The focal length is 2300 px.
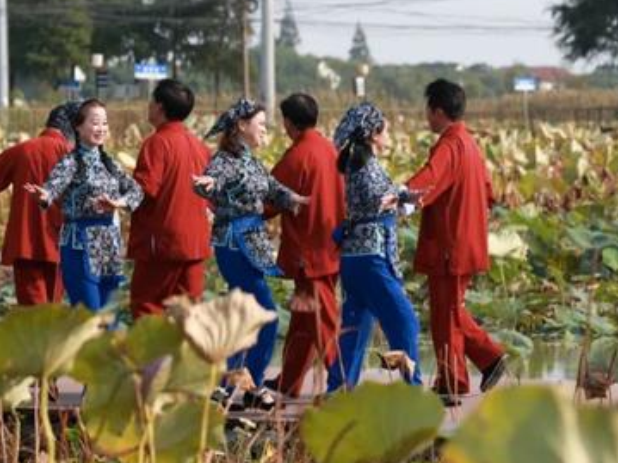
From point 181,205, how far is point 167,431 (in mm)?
5732

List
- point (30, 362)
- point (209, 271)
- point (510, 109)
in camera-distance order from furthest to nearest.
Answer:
point (510, 109), point (209, 271), point (30, 362)

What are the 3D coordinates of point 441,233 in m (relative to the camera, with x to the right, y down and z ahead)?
(0.49, 0.01, 8.47)

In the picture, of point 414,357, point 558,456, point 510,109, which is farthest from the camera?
point 510,109

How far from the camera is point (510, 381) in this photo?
861 centimetres

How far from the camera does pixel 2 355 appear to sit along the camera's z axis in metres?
2.62

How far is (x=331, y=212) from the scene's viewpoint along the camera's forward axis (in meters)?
8.54

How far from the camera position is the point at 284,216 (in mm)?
8566

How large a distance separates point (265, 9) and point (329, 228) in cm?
2511

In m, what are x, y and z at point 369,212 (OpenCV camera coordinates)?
(0.22, -0.07, 8.26)

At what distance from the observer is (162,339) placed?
2.68 m

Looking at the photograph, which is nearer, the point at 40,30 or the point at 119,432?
the point at 119,432

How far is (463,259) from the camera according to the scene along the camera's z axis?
8.48 meters

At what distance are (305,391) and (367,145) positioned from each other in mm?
1014

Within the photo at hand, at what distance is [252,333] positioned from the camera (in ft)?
7.89

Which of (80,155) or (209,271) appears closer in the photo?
(80,155)

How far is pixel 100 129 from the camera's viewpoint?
29.1 ft

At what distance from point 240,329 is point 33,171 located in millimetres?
6973

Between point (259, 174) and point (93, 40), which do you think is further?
point (93, 40)

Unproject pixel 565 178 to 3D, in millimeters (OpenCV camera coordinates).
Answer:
(2061, -430, 18562)

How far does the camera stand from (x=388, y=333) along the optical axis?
827cm

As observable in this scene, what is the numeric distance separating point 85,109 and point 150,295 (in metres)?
0.78

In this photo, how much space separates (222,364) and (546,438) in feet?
3.06
